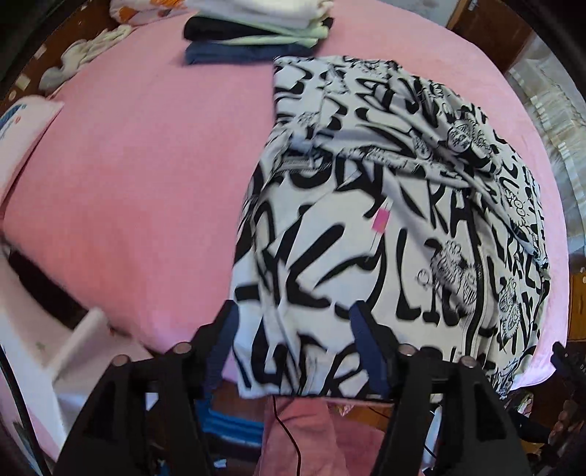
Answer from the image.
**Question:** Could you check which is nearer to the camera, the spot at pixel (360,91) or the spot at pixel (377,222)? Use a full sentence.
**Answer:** Of the spot at pixel (377,222) and the spot at pixel (360,91), the one nearer the lens is the spot at pixel (377,222).

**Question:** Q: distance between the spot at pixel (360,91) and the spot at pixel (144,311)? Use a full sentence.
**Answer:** The Euclidean distance from the spot at pixel (360,91) to the spot at pixel (144,311) measures 43.7 centimeters.

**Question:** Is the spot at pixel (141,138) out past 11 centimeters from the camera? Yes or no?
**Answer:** yes

